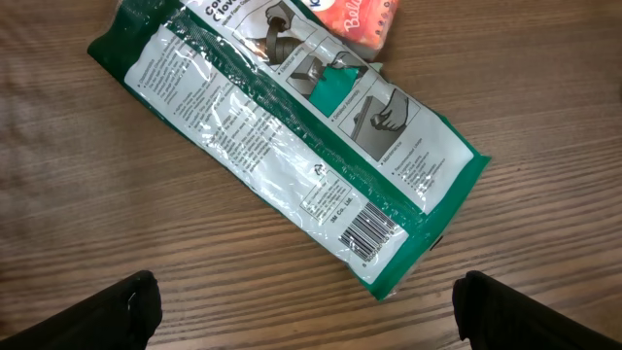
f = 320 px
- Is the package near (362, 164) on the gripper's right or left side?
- Going by the photo, right.
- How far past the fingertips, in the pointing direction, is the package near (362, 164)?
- That'd be 13.5 cm.
